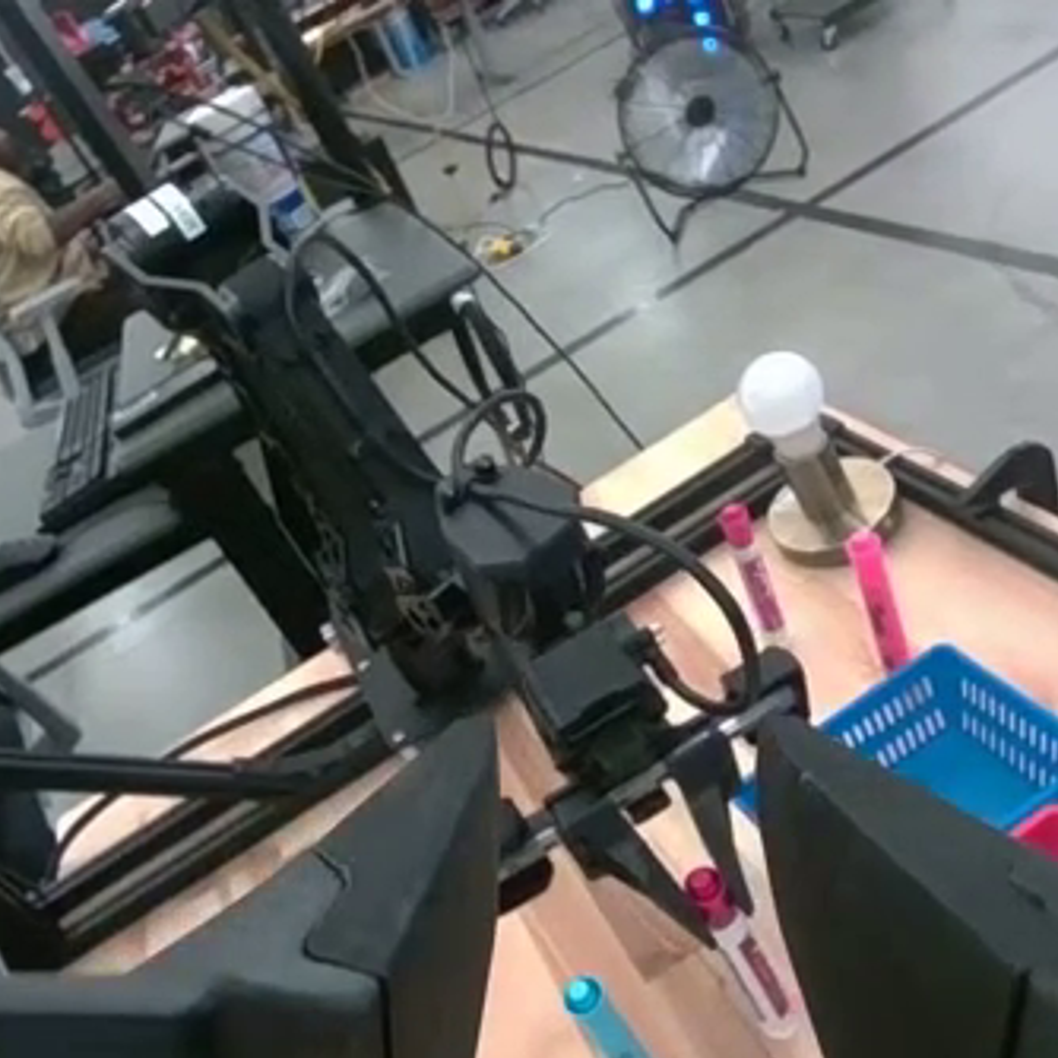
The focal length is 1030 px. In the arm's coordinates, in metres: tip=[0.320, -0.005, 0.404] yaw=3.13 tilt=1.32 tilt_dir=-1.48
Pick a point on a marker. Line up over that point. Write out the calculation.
Marker: pixel (584, 999)
Going straight down, the gripper lands: below the picture
Error right in the picture ≈ -0.105 m
Error up in the picture ≈ 0.168 m
Picture right, in the arm's axes = (cos(yaw), sin(yaw)) = (cos(3.13), sin(3.13)) = (-1.000, 0.012)
Picture up, in the arm's axes = (-sin(yaw), cos(yaw)) = (-0.012, -1.000)
Move = error right × picture right + error up × picture up = -0.105 × (-1.000, 0.012) + 0.168 × (-0.012, -1.000) = (0.103, -0.169) m
Target = tip + move = (0.320, -0.005) + (0.103, -0.169) = (0.423, -0.174) m
Length of the move = √(0.103² + (-0.169)²) = 0.198 m
Already lined up (within 0.02 m)? 0.198 ≥ 0.02, so no
